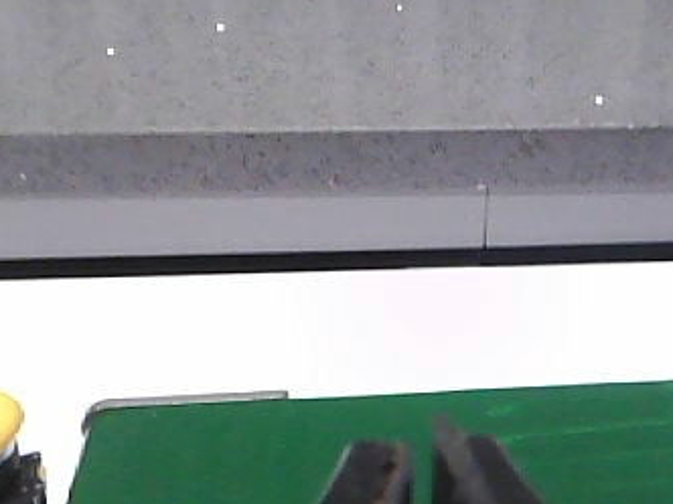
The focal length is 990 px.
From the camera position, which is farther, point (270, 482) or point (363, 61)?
point (363, 61)

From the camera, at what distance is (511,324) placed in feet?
1.79

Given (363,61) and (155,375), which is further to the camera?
(363,61)

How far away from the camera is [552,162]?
55.3 centimetres

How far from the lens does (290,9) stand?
2.229 feet

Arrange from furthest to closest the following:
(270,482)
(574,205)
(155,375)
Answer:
(574,205) → (155,375) → (270,482)

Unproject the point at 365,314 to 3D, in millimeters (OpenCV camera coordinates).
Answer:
(17, 35, 559)

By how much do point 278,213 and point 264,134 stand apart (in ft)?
0.19

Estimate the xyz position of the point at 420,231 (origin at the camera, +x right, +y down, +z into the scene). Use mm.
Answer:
(50, -12, 590)

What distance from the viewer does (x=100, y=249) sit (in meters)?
0.60

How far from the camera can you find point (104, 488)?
0.37 metres

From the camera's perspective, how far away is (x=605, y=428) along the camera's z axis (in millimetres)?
379

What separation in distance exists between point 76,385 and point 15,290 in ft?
0.33

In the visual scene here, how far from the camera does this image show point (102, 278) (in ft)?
1.96

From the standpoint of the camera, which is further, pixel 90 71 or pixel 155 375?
pixel 90 71

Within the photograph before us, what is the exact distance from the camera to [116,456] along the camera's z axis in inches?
14.95

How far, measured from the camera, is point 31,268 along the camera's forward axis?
60.5cm

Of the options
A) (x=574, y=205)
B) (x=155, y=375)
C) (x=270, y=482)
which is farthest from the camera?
(x=574, y=205)

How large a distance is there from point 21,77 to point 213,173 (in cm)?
13.2

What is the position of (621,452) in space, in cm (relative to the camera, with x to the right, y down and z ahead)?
(10.7, 7.6, 36.7)

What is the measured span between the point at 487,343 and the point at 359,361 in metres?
0.07

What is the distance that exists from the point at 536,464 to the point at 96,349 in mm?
268

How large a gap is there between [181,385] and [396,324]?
0.12 m
